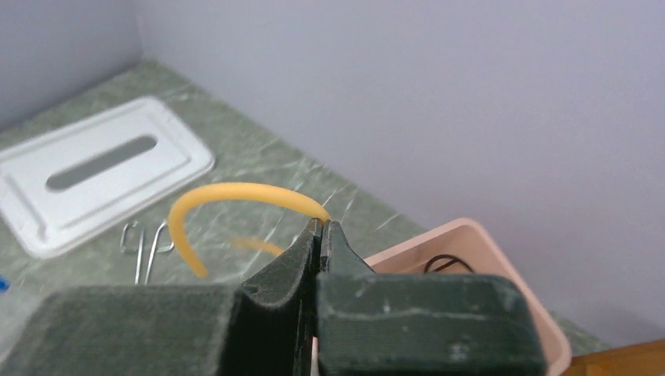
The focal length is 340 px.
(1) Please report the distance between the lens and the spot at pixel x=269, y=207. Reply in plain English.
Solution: The camera sees the spot at pixel x=269, y=207 at a depth of 59.4 cm.
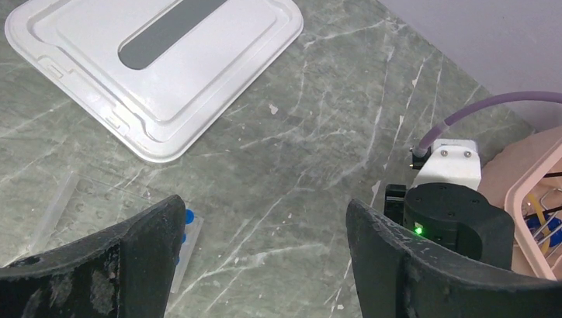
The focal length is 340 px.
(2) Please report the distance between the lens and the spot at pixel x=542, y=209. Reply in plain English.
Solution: The camera sees the spot at pixel x=542, y=209 at a depth of 55.2 cm.
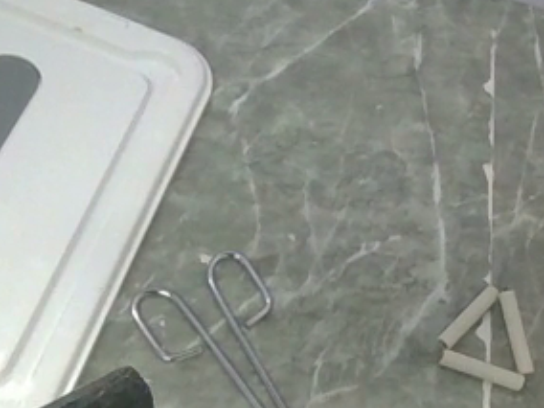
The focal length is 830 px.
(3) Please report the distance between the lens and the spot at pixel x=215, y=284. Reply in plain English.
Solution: The camera sees the spot at pixel x=215, y=284 at a depth of 50.5 cm.
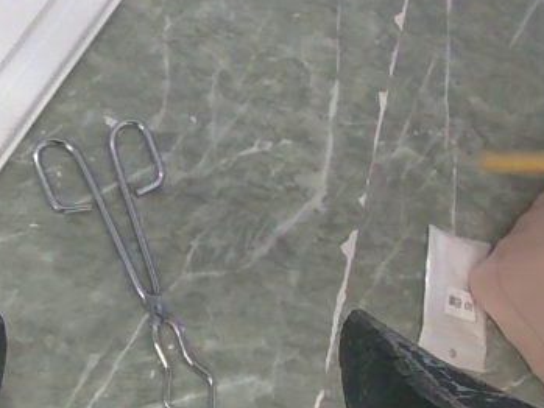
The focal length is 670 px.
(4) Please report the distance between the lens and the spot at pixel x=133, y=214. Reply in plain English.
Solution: The camera sees the spot at pixel x=133, y=214 at a depth of 40.8 cm.
